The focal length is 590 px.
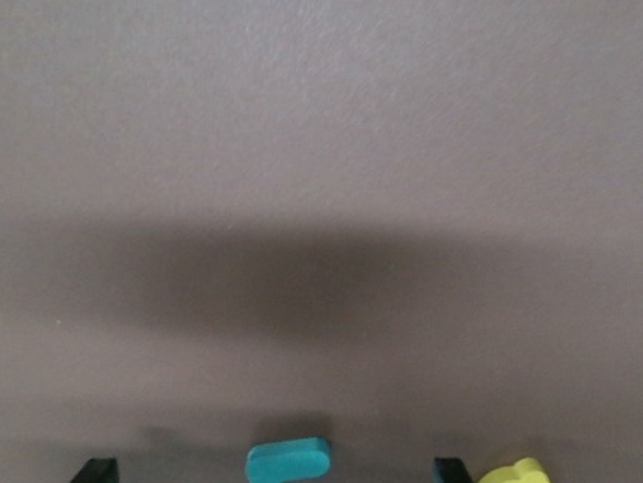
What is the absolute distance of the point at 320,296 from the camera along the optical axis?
171 mm

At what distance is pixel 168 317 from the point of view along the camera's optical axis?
17.0cm

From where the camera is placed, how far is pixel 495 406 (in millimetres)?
179

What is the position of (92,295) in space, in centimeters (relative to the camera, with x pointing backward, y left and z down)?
(-16.8, 6.6, 1.6)

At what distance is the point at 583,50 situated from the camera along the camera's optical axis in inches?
6.39

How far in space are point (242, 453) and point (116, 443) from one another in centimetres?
3.8

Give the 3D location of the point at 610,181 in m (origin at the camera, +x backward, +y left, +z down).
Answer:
(-0.169, -0.083, -0.017)

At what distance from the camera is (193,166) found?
0.163m

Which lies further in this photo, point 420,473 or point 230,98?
point 420,473

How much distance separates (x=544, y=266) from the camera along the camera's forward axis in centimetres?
17.2

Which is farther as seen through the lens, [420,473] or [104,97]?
[420,473]

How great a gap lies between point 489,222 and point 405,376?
0.052 meters

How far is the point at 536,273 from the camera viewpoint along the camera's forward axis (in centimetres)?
17.2

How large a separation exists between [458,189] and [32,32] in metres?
0.124

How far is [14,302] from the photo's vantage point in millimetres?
168

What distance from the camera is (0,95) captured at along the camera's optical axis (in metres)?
0.158

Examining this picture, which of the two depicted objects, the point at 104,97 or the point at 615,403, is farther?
the point at 615,403

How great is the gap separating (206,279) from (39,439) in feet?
0.237

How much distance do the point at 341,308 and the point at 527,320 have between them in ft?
0.183

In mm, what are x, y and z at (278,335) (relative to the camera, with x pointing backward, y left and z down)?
(-172, 13, 28)

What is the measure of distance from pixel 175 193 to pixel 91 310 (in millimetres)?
43
